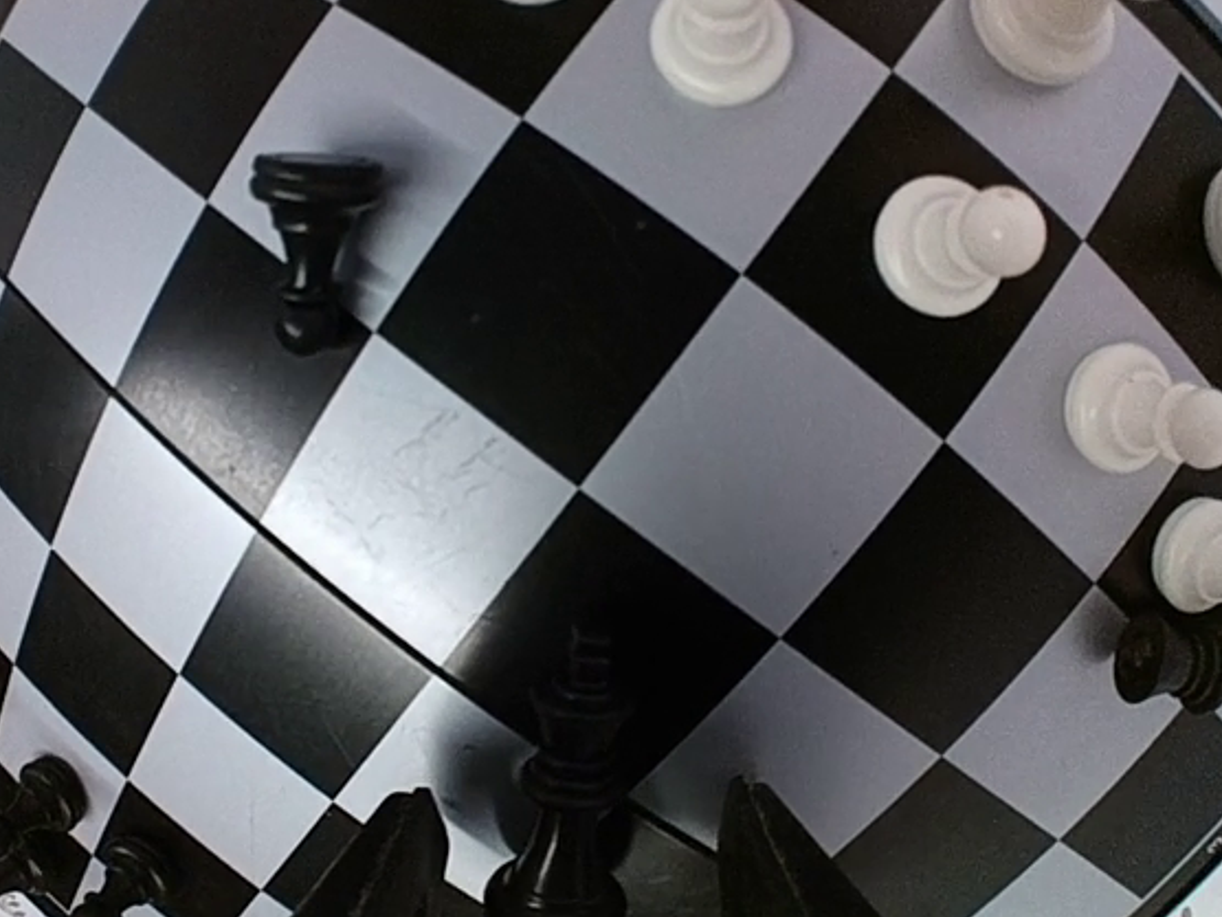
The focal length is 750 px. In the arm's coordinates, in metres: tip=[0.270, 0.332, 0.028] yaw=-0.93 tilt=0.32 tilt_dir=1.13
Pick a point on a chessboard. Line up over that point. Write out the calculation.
Chessboard: at (267, 586)
Where the gripper would land: (576, 824)
Offset right in the image ≈ -0.044 m
Offset up in the image ≈ 0.031 m
Image right, in the arm's axes = (cos(yaw), sin(yaw)) = (cos(-0.93), sin(-0.93)) = (0.598, -0.802)
Image up, in the arm's axes = (-sin(yaw), cos(yaw)) = (0.802, 0.598)
Move = offset right × image right + offset up × image up = -0.044 × (0.598, -0.802) + 0.031 × (0.802, 0.598) = (-0.001, 0.054) m
Target = tip + move = (0.270, 0.332) + (-0.001, 0.054) = (0.269, 0.386) m
Length of the move = √((-0.001)² + 0.054²) = 0.054 m
Lined up before moving (within 0.02 m)? 0.054 ≥ 0.02, so no
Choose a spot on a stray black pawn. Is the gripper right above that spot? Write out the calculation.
Stray black pawn: at (315, 192)
Where the gripper would land: (576, 824)
Offset right in the image ≈ -0.025 m
Offset up in the image ≈ 0.081 m
Image right, in the arm's axes = (cos(yaw), sin(yaw)) = (cos(-0.93), sin(-0.93)) = (0.598, -0.802)
Image up, in the arm's axes = (-sin(yaw), cos(yaw)) = (0.802, 0.598)
Move = offset right × image right + offset up × image up = -0.025 × (0.598, -0.802) + 0.081 × (0.802, 0.598) = (0.050, 0.068) m
Target = tip + move = (0.270, 0.332) + (0.050, 0.068) = (0.320, 0.400) m
Length of the move = √(0.050² + 0.068²) = 0.084 m
Lined up (within 0.02 m)? 0.084 ≥ 0.02, so no
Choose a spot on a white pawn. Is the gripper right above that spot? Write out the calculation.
White pawn: at (721, 31)
Where the gripper would land: (576, 824)
Offset right in the image ≈ 0.018 m
Offset up in the image ≈ 0.096 m
Image right, in the arm's axes = (cos(yaw), sin(yaw)) = (cos(-0.93), sin(-0.93)) = (0.598, -0.802)
Image up, in the arm's axes = (-sin(yaw), cos(yaw)) = (0.802, 0.598)
Move = offset right × image right + offset up × image up = 0.018 × (0.598, -0.802) + 0.096 × (0.802, 0.598) = (0.088, 0.043) m
Target = tip + move = (0.270, 0.332) + (0.088, 0.043) = (0.358, 0.375) m
Length of the move = √(0.088² + 0.043²) = 0.098 m
Lined up (within 0.02 m)? 0.098 ≥ 0.02, so no
